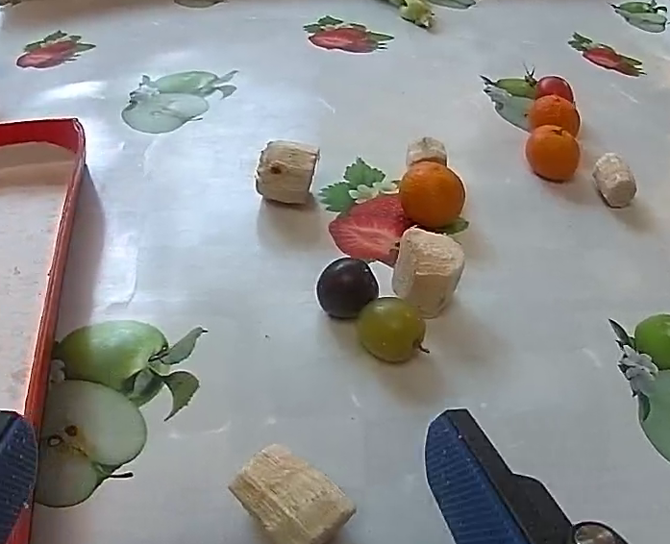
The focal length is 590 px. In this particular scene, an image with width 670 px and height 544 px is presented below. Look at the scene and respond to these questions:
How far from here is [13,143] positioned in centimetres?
32.5

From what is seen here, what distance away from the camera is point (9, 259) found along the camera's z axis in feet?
0.89

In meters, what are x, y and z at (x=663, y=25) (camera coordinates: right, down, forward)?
(0.416, -0.290, 0.601)

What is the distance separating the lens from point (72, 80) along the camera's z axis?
42.7 centimetres

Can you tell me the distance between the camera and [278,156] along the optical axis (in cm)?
29.8

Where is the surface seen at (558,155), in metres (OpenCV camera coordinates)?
(0.138, -0.069, 0.340)

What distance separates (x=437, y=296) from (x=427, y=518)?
0.10m

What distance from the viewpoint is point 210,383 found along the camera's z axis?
0.23 metres

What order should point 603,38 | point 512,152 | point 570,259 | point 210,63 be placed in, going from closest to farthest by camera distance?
point 570,259 → point 512,152 → point 210,63 → point 603,38

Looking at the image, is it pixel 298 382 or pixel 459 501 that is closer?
pixel 459 501

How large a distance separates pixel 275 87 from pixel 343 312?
0.23 meters

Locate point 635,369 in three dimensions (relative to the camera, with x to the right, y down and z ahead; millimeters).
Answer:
(143, 45, 251)

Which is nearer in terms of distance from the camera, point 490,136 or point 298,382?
point 298,382

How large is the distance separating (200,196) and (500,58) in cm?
31.3

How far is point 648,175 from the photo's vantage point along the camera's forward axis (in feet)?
1.21

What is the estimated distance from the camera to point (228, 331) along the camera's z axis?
254 mm

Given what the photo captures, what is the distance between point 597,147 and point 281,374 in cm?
28.8

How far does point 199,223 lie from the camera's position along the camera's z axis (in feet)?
1.00

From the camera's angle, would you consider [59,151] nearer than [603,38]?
Yes

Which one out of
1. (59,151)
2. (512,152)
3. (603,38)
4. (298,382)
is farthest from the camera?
(603,38)

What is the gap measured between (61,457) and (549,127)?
12.67 inches

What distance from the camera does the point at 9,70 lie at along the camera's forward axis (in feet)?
1.47

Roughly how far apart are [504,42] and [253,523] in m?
0.48
